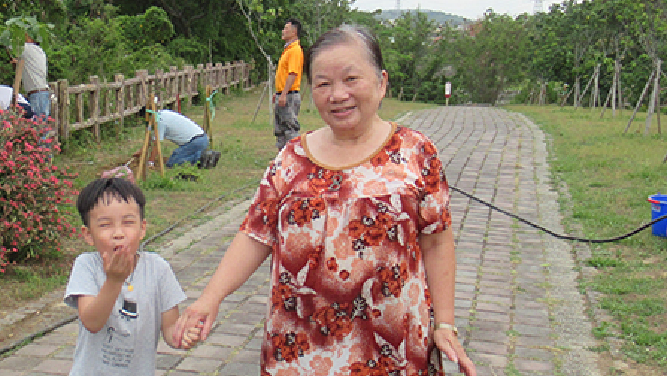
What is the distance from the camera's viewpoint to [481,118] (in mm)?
22974

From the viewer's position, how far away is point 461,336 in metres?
5.04

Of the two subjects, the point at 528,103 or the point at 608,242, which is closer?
the point at 608,242

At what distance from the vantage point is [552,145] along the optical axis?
1592 cm

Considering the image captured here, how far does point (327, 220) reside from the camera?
2245 mm

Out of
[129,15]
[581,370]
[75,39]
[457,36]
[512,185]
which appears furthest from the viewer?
[457,36]

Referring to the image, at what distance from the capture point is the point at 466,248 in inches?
289

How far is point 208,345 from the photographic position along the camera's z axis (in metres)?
4.70

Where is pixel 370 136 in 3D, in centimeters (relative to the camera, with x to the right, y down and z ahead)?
(10, -14, 233)

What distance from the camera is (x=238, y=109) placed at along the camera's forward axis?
21250 millimetres

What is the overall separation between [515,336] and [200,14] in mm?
23134

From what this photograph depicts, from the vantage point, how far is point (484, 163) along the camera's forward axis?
42.4 feet

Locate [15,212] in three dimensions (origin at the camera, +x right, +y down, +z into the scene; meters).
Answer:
(-2.20, 0.17, 5.70)

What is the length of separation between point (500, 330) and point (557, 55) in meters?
31.6

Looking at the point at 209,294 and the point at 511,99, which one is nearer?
the point at 209,294

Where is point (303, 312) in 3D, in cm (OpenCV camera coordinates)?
(-8, 33, 230)

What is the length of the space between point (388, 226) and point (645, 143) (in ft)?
48.8

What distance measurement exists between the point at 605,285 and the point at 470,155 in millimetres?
7671

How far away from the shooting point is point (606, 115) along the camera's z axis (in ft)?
81.8

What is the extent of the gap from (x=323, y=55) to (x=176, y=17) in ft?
82.9

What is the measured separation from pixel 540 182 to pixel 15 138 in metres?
7.28

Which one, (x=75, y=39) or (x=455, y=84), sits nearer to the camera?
(x=75, y=39)

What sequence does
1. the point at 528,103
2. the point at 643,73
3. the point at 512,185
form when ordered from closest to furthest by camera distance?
the point at 512,185 < the point at 643,73 < the point at 528,103
